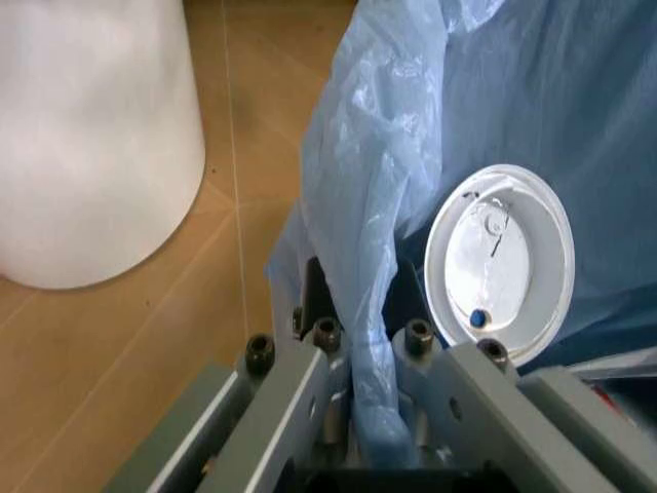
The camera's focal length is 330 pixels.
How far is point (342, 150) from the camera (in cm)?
10.7
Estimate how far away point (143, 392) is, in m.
0.42
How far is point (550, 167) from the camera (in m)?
0.19
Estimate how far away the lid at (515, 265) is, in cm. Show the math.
Physical span ~ 8.2 cm
Edge pixels: (429, 238), (573, 283)
Apparent span = sqrt((573 - 429)**2 + (283 - 238)**2) = 151 px
Depth = focal length * physical span / apparent span = 330 * 8.2 / 151 = 17.9 cm
